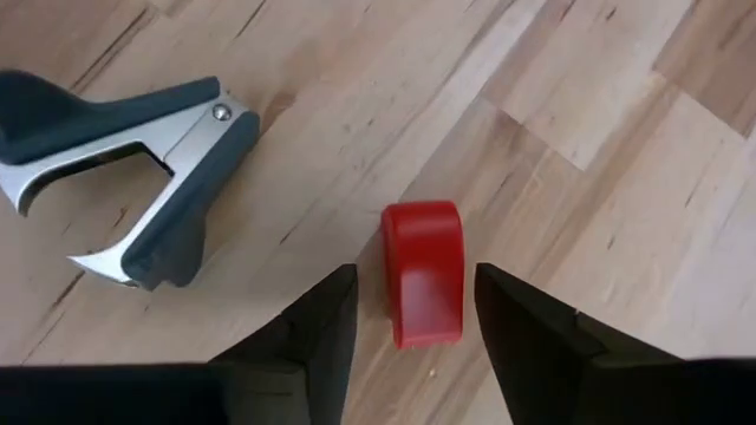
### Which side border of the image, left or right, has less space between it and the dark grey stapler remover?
left

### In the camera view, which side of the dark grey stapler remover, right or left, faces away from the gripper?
left

